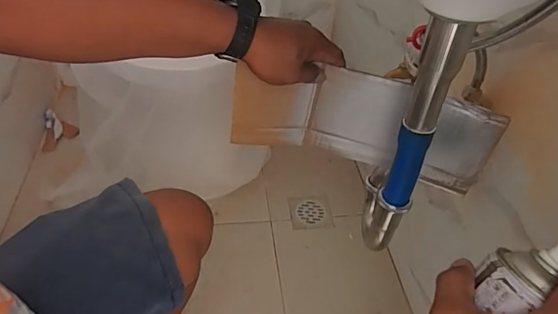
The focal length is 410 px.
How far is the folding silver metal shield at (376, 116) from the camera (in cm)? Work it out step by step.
Endpoints: (233, 92), (492, 151)
True size ≈ 33.3 cm
Size in the image = √((492 − 233)² + (151 − 92)²) = 266 px
Depth = focal length × true size / size in the image = 410 × 33.3 / 266 = 51.3 cm
